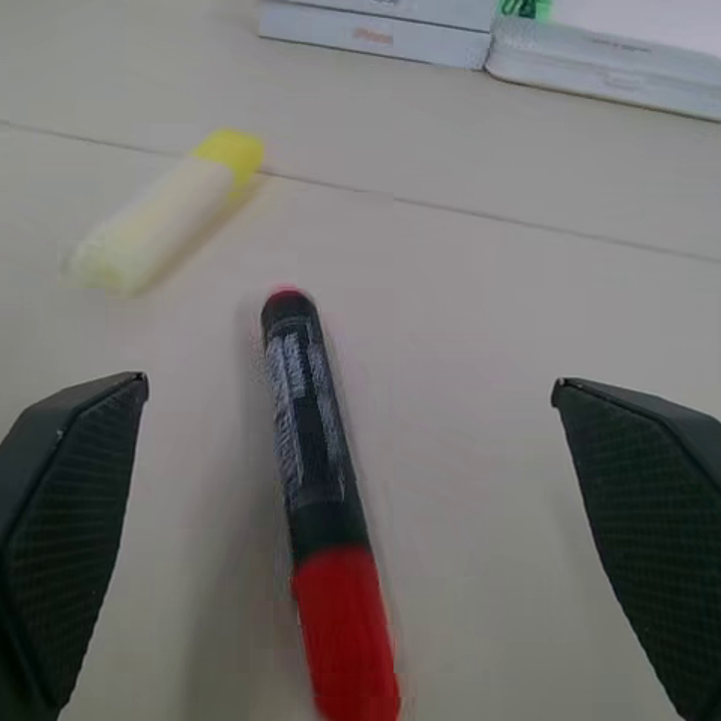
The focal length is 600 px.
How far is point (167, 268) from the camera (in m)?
0.21
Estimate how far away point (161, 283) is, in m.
0.20
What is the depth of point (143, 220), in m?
0.21
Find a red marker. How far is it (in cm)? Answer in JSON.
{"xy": [317, 482], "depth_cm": 13.9}
